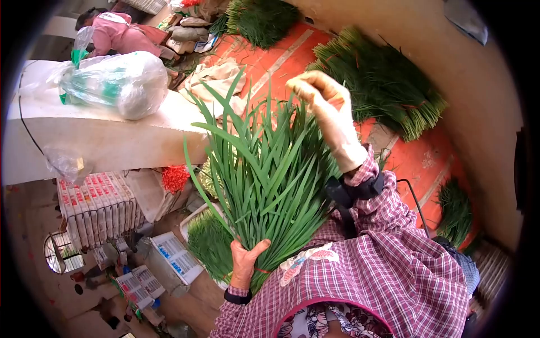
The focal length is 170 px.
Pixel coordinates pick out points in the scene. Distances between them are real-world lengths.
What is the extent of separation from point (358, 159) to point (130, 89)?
2.149 feet

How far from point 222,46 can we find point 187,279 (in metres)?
2.38

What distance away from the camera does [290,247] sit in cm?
35.8

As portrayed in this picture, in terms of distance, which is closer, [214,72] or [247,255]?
[247,255]

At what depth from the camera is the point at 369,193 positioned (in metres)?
0.24

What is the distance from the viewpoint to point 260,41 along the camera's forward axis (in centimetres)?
118.5

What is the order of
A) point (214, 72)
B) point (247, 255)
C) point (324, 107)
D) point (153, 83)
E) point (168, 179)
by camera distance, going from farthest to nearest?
point (214, 72) > point (168, 179) > point (153, 83) > point (247, 255) > point (324, 107)

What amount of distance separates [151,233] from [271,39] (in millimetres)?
2824

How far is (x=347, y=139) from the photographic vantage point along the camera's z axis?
0.21 m

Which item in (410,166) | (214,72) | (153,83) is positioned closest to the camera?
(153,83)

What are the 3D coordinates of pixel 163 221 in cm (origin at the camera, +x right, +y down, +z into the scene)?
(-123.6, 61.2, 177.8)

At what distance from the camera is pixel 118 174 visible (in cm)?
148.9

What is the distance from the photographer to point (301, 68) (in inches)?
49.55

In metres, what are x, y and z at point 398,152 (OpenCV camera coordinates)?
(1.010, -0.137, 1.017)

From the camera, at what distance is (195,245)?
1.13 metres

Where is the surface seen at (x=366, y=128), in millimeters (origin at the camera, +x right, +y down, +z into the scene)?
(728, -305, 1065)

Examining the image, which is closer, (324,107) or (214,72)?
(324,107)

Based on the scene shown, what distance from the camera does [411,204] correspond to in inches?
40.29

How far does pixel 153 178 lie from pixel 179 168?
90.3cm

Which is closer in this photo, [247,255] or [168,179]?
[247,255]

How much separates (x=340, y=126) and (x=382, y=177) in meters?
0.12

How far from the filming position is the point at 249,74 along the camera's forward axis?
1333 mm

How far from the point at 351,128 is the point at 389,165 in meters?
1.12
